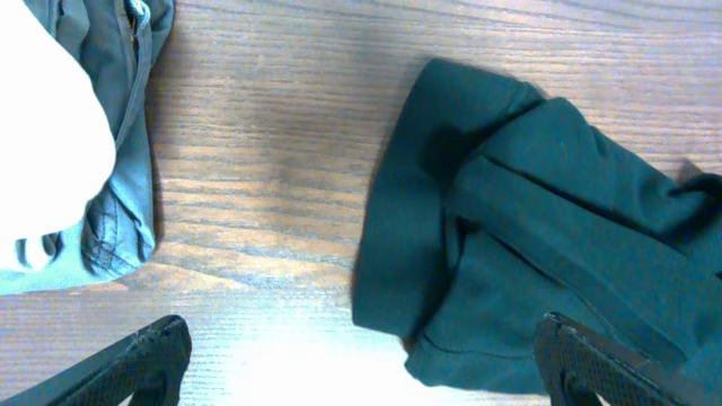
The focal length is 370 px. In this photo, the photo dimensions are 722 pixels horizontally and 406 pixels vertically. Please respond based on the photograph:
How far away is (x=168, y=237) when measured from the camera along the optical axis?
0.23 meters

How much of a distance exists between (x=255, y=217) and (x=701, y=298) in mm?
283

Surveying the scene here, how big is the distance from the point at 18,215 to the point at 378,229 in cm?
17.9

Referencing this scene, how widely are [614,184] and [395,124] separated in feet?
0.51

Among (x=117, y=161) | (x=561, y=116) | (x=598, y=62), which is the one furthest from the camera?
(x=598, y=62)

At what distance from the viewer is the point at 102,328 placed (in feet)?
0.73

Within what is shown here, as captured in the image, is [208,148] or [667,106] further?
[667,106]

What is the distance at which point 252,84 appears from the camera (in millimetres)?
253

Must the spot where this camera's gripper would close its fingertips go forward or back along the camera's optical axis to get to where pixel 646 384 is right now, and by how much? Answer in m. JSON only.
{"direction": "back", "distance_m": 0.033}

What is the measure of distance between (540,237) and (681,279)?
3.49 inches

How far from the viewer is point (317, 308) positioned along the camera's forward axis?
237 millimetres

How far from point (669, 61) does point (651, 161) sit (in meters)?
0.09

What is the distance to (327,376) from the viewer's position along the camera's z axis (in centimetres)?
23.2

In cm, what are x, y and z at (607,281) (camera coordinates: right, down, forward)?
(15.0, 4.8, 22.4)

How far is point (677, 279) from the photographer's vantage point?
22.3 centimetres

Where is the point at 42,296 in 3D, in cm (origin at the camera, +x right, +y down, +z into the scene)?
(-19.8, 5.7, 22.3)

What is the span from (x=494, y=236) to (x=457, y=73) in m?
0.12

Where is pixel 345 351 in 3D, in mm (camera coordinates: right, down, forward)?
(-11, 95, 235)

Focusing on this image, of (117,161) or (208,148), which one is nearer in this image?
(117,161)

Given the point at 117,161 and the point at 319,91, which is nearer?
the point at 117,161

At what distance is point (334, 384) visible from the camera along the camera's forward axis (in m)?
0.23

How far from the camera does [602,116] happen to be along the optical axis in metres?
0.28

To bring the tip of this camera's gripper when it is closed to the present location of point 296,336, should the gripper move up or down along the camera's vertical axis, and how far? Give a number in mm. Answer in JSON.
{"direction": "down", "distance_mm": 51}

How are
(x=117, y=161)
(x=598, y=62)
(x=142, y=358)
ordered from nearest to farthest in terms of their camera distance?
1. (x=142, y=358)
2. (x=117, y=161)
3. (x=598, y=62)

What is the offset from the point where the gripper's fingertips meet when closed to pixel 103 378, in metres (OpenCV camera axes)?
(-0.045, -0.003, -0.031)

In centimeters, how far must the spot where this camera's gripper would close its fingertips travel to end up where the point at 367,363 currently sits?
15.6

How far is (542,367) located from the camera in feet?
0.30
